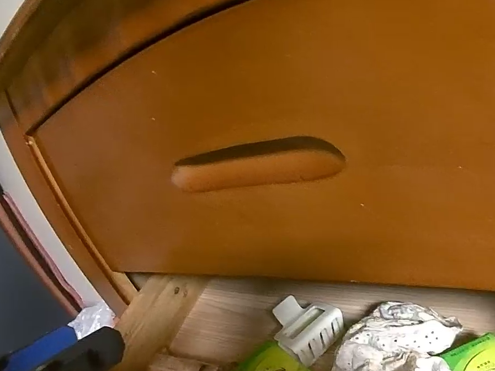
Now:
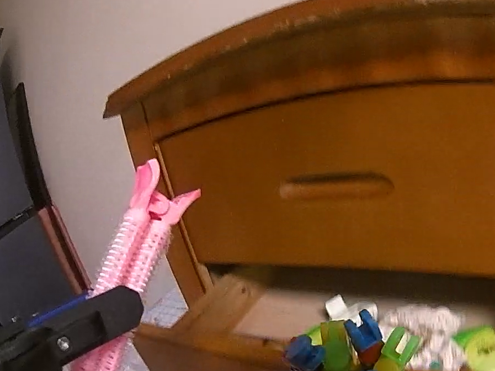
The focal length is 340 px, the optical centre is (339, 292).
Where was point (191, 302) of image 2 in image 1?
[119, 314]
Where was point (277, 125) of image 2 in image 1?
[149, 81]
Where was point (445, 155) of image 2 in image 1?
[439, 102]
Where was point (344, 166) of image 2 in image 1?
[257, 131]
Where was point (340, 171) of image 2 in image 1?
[253, 141]
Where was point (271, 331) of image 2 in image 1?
[215, 341]
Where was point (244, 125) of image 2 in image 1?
[109, 91]
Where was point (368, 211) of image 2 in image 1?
[308, 201]
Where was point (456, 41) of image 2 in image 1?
out of view
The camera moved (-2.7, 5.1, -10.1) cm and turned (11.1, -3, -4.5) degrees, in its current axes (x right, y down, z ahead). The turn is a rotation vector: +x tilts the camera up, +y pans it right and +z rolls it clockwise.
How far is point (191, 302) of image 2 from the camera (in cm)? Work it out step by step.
Match in image 1: (119, 314)
Lens distortion: too large to triangulate
Depth by eye: about 41.1 cm
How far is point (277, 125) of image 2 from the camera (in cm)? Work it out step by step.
Match in image 1: (149, 81)
Lens distortion: too large to triangulate
Depth by eye: about 24.3 cm
